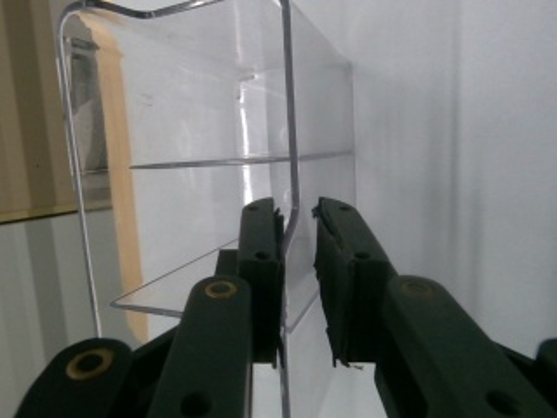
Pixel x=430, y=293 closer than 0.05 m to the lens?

no

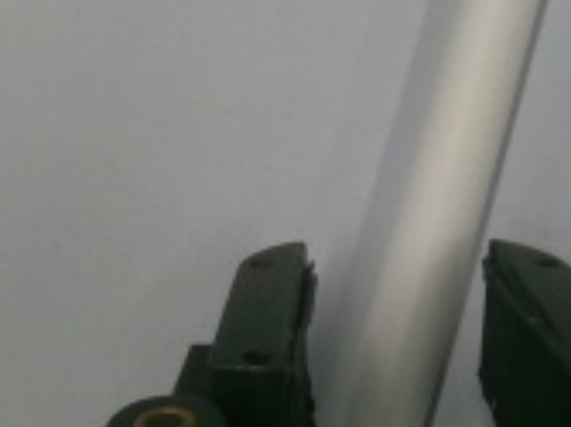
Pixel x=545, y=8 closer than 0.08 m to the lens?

no

